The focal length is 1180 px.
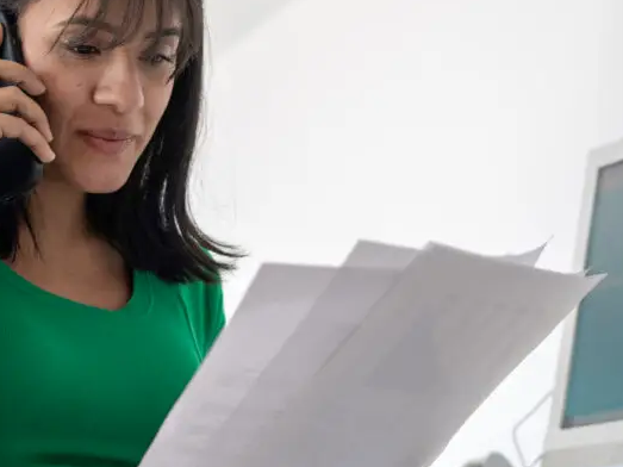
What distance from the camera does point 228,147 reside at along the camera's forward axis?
296cm

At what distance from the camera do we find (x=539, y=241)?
71.5 inches

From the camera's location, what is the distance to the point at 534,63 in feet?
6.31

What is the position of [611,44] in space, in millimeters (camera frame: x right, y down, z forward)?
(450, -284, 1766)

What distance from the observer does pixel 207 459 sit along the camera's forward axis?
2.34 ft

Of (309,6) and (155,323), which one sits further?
(309,6)

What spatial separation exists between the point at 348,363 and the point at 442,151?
57.0 inches

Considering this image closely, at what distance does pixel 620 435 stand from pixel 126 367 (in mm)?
528

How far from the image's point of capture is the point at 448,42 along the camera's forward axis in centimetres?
218

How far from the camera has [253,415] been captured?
698mm

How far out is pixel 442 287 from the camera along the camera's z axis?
68 centimetres

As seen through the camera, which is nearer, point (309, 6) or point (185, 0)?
point (185, 0)

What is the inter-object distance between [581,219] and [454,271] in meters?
0.79

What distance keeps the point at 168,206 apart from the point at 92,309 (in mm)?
199

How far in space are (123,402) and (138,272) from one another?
6.9 inches

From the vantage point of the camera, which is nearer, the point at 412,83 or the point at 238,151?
the point at 412,83

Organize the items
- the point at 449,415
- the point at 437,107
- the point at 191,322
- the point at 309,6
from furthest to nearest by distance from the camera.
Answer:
the point at 309,6, the point at 437,107, the point at 191,322, the point at 449,415

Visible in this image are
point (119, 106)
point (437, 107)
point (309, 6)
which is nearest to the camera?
point (119, 106)

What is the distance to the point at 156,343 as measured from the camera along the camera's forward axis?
40.2 inches

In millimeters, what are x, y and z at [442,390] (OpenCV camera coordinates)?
(84, 101, 764)

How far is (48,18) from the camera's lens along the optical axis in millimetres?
959

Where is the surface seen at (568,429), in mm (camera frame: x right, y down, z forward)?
(277, 211, 1284)

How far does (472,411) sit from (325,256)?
163cm
